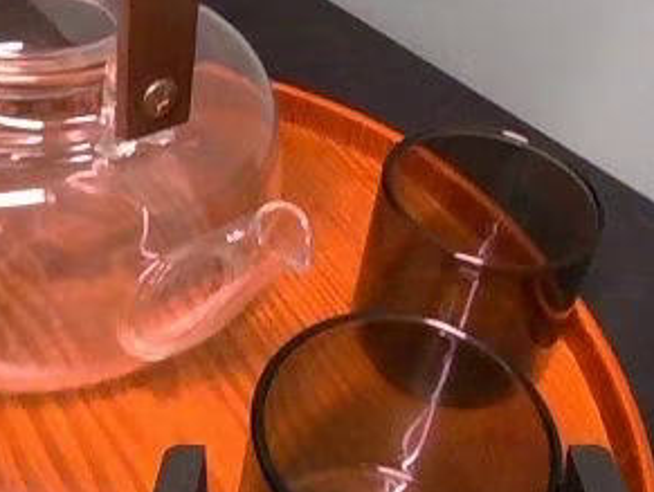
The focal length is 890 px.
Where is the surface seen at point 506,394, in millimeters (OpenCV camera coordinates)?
(40, 33, 198)

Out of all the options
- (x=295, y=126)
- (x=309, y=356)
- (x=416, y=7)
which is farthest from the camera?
(x=416, y=7)

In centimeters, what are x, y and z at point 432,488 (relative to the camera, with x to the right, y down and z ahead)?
(2.6, 6.0, 22.2)

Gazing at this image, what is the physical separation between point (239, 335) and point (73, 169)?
0.290ft

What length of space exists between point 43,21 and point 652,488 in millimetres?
199

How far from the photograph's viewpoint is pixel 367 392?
0.218 metres

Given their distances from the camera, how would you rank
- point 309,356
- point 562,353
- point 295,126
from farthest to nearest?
1. point 295,126
2. point 562,353
3. point 309,356

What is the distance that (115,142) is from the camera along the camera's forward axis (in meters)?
0.212

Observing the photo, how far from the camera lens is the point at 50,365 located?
9.09 inches

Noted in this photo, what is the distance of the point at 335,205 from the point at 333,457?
0.427 feet

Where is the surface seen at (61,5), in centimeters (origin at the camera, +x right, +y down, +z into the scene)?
(-6.6, -6.0, 22.1)

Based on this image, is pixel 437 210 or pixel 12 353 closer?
pixel 12 353

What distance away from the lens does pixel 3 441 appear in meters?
0.239

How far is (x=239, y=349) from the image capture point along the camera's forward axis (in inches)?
10.83

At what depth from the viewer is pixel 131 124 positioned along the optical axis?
0.201m

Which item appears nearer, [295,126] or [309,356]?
[309,356]

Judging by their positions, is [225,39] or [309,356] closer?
[309,356]

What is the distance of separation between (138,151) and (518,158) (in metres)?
0.121

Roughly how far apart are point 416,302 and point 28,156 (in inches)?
4.43

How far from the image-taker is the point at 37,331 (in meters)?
0.224

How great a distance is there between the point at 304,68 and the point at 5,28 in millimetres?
221

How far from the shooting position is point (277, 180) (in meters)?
0.268

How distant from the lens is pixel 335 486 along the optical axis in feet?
0.737
